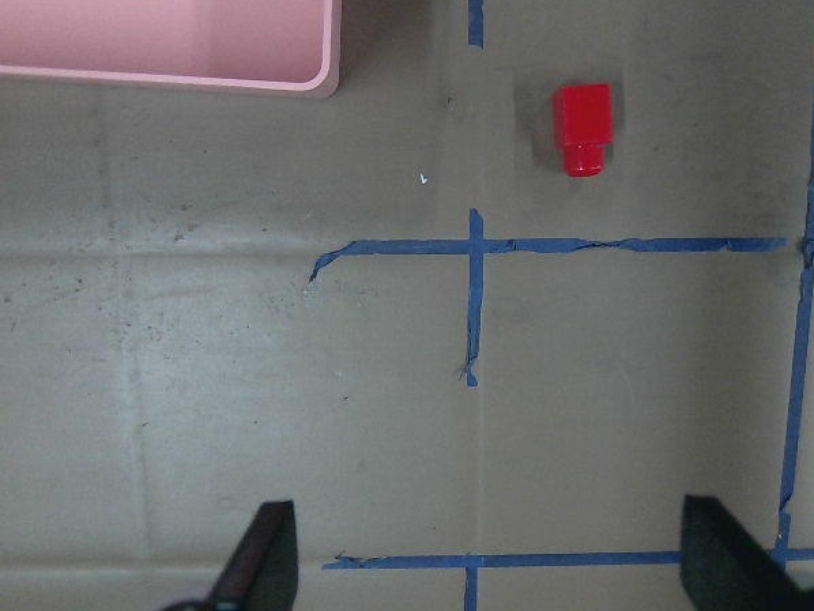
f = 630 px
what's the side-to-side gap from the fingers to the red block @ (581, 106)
Looks like 0.079 m right.
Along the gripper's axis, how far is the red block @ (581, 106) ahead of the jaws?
Around 0.258 m forward.
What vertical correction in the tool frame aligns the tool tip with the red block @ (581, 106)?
Nudge it 0.149 m up.
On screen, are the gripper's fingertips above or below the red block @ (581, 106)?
In the shot, the gripper's fingertips are below the red block @ (581, 106).
